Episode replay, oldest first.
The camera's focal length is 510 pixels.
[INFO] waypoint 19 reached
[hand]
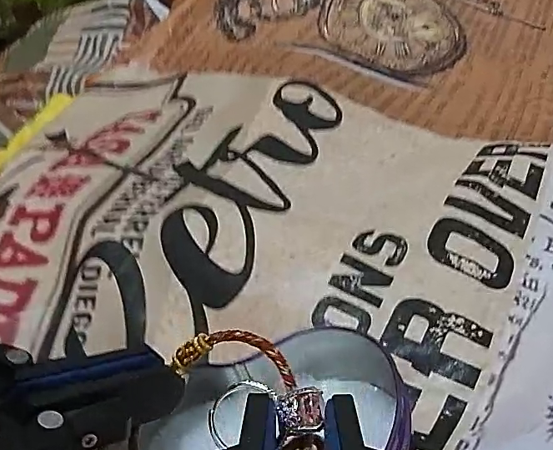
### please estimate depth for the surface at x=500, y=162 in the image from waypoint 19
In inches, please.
~10.0 inches.

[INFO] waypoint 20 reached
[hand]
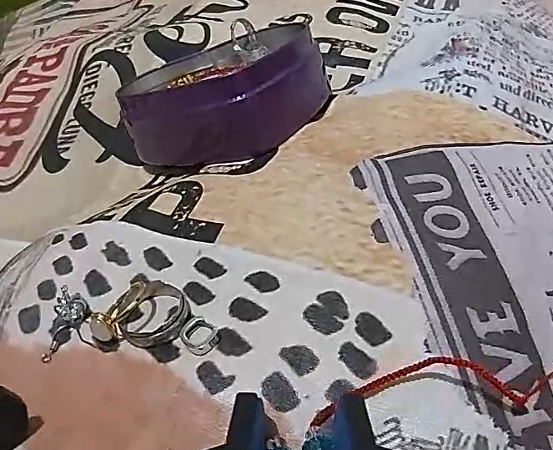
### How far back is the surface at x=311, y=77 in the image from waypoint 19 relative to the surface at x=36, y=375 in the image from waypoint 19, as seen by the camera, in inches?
~8.5 inches.

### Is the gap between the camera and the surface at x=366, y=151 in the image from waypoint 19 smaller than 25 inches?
Yes.

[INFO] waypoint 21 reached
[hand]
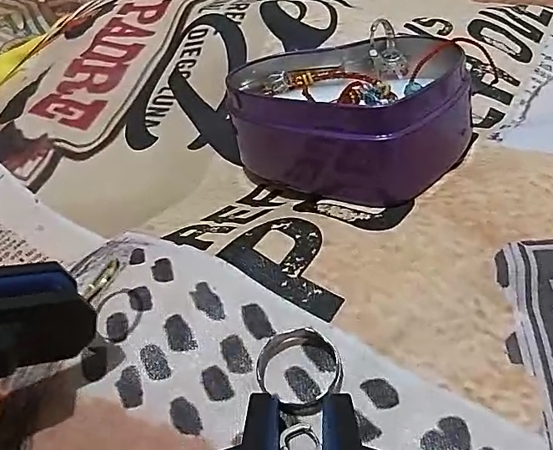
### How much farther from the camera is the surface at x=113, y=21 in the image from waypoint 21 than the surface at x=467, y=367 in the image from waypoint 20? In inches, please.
7.4 inches.

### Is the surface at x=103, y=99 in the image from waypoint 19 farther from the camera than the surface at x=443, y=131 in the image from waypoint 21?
Yes.

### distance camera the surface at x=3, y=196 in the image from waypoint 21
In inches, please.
~8.8 inches.

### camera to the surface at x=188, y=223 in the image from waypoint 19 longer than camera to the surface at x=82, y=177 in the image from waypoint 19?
No.

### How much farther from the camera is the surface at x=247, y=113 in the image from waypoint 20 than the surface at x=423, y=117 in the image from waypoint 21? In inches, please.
1.3 inches.

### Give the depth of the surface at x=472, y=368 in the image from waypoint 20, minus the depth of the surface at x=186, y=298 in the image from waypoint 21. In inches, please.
-0.8 inches.

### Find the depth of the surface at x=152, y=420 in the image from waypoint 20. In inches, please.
~4.8 inches.

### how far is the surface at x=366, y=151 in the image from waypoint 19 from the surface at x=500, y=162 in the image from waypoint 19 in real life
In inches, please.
~3.0 inches.

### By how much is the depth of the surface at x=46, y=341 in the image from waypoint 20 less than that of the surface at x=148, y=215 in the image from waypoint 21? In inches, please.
2.6 inches.

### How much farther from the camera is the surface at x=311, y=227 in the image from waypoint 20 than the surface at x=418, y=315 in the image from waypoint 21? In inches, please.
1.2 inches.

